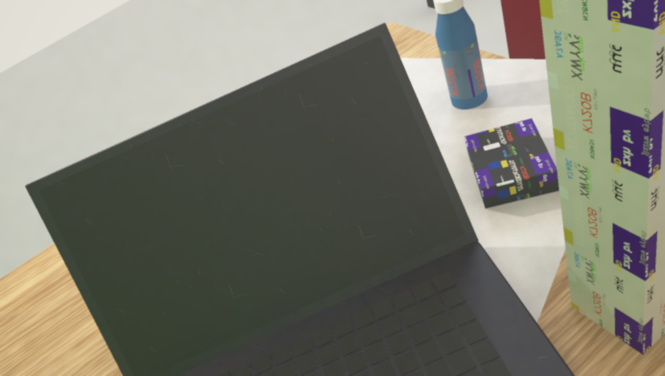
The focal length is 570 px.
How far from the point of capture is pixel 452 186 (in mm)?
501

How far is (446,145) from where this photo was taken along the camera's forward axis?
63.6cm

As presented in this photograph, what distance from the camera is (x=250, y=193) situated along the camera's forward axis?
49.4 cm

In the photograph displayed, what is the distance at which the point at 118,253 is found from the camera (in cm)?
49.4

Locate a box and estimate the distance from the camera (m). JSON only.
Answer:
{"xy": [511, 164], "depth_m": 0.542}

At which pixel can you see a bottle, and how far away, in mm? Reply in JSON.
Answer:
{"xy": [459, 55], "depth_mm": 623}

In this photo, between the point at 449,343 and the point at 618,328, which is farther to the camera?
the point at 449,343

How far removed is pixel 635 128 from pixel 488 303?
21.7 cm

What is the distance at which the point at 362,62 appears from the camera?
1.598 ft

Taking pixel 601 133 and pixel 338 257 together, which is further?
pixel 338 257

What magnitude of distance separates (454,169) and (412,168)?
0.394ft

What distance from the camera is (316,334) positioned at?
0.489 metres

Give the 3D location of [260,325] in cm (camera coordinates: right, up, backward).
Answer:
(-6.4, -12.3, -50.6)

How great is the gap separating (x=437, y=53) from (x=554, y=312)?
0.445m

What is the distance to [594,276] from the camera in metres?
0.391

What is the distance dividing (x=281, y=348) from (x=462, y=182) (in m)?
0.248

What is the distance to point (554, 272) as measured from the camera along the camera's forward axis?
0.471 meters

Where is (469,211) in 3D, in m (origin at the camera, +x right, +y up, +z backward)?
(0.133, -0.023, -0.552)

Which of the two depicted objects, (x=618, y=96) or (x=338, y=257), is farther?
(x=338, y=257)
